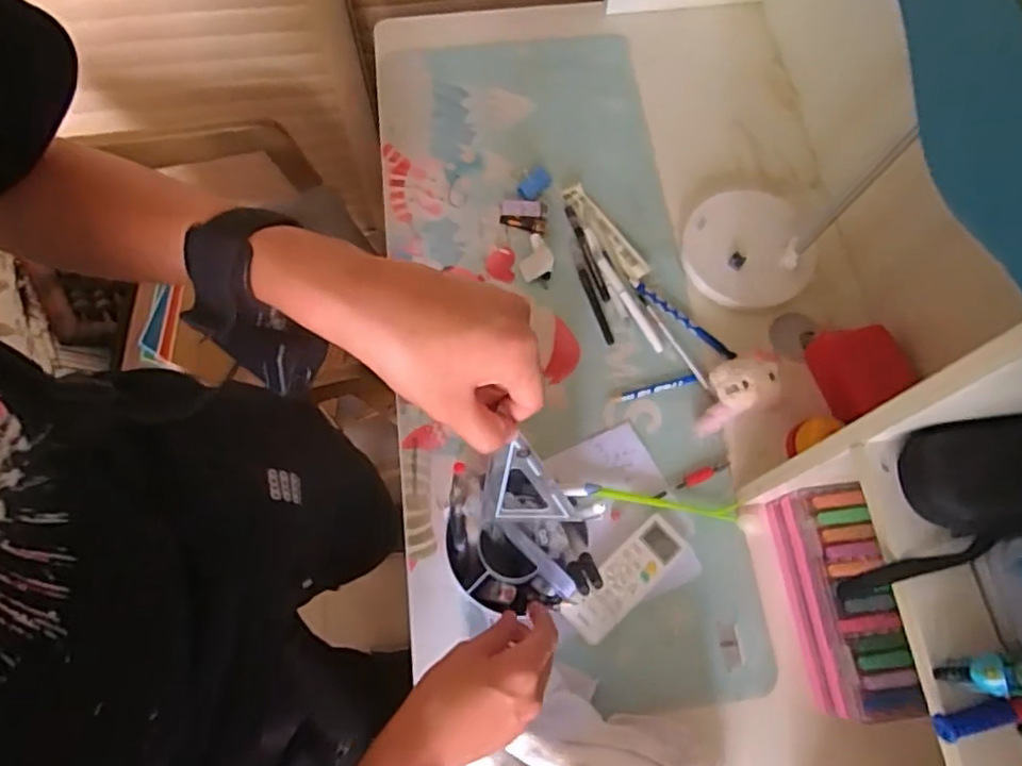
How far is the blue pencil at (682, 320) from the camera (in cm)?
71.2
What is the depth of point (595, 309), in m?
0.71
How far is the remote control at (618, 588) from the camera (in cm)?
61.3
